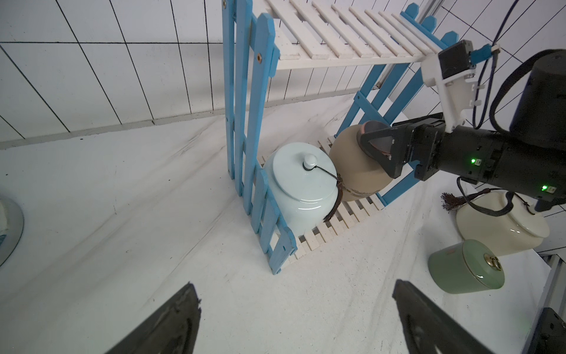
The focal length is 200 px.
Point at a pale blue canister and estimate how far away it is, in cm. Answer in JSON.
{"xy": [301, 190], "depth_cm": 26.0}
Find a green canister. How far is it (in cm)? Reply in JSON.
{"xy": [459, 269], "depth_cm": 35.8}
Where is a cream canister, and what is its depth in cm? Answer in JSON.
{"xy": [502, 229], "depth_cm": 40.5}
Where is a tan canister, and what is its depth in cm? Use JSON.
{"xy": [353, 174], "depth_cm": 33.2}
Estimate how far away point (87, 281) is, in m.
0.260
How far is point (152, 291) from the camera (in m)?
0.273
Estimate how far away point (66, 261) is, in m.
0.264
